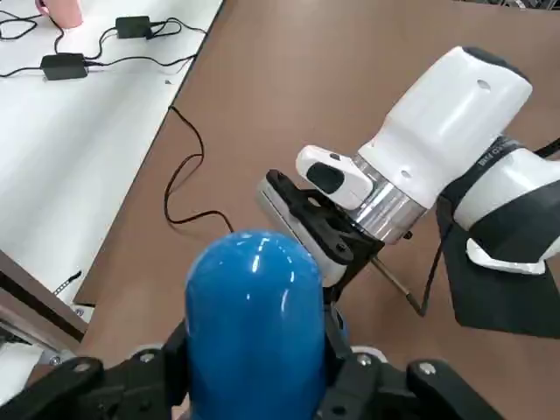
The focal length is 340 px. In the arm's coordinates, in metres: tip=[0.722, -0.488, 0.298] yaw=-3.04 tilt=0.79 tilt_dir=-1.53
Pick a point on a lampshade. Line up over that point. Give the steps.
Lampshade: at (254, 315)
Going straight down, the gripper lands at: (263, 324)
Error right in the picture: about -0.002 m
Error up in the picture: about -0.012 m (as if seen from straight overhead; perspective puts the point's pixel above the landing spot)
Picture right, in the arm's axes = (cos(yaw), sin(yaw)) = (cos(-3.04), sin(-3.04)) = (-0.995, -0.101)
Picture up, in the arm's axes = (-sin(yaw), cos(yaw)) = (0.101, -0.995)
Move = error right * picture right + error up * picture up = -0.002 * (-0.995, -0.101) + (-0.012) * (0.101, -0.995) = (0.001, 0.012) m
Target = tip + move = (0.722, -0.488) + (0.001, 0.012) = (0.723, -0.476) m
Distance to move = sqrt(0.001^2 + 0.012^2) = 0.012 m
Lined up to begin with (within 0.02 m)? 0.012 < 0.02, so yes
